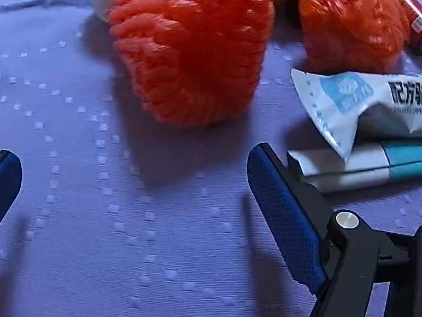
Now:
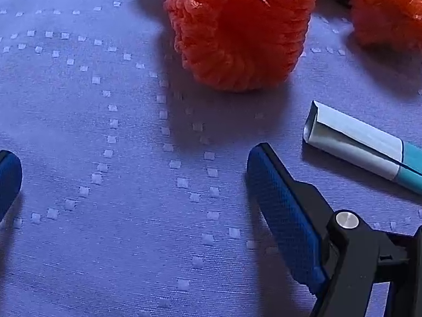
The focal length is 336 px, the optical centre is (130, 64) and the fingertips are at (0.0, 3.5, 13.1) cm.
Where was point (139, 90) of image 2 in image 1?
[79, 134]
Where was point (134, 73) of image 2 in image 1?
[75, 117]
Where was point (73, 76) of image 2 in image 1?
[18, 121]
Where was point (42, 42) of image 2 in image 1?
out of view
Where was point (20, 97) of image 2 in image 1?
out of view
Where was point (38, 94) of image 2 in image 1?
out of view
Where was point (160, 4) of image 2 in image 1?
[109, 44]
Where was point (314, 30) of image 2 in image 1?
[266, 60]
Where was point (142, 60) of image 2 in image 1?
[84, 103]
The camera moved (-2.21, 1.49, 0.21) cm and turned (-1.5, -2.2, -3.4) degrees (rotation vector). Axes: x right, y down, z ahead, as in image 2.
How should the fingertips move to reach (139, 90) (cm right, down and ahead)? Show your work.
In image 1: (79, 134)
Lens distortion: small
Without the rotation = (79, 134) rotated by (1.5, 2.2, 3.4) degrees = (89, 122)
Parallax in x = 89 - 139 = -50 px
Pixels from centre = 89 - 130 = -41 px
Depth = (focal length * move right - pixels from centre * move ahead) / parallax = (336 * (-2.21) - (-41) * 0.21) / (-50) = (-742.56 - (-8.61)) / (-50) = -733.95 / (-50) = 14.7 cm
Right of the camera = (x - centre x) * depth / focal length = (139 - 130) * 14.7 / 336 = 0.4 cm
Down from the camera = (y - centre y) * depth / focal length = (90 - 64) * 14.7 / 336 = 1.1 cm
Offset = (right, down, depth) - fingertips = (0.4, 1.1, 14.7) - (0.0, 3.5, 13.1) = (0.4, -2.4, 1.6) cm
Between the fingers? no
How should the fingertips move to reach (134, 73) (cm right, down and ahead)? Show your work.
In image 1: (75, 117)
Lens distortion: small
Without the rotation = (75, 117) rotated by (1.5, 2.2, 3.4) degrees = (86, 105)
Parallax in x = 86 - 134 = -48 px
Pixels from centre = 86 - 130 = -44 px
Depth = (focal length * move right - pixels from centre * move ahead) / parallax = (336 * (-2.21) - (-44) * 0.21) / (-48) = (-742.56 - (-9.24)) / (-48) = -733.32 / (-48) = 15.3 cm
Right of the camera = (x - centre x) * depth / focal length = (134 - 130) * 15.3 / 336 = 0.2 cm
Down from the camera = (y - centre y) * depth / focal length = (73 - 64) * 15.3 / 336 = 0.4 cm
Offset = (right, down, depth) - fingertips = (0.2, 0.4, 15.3) - (0.0, 3.5, 13.1) = (0.2, -3.1, 2.2) cm
Between the fingers? no
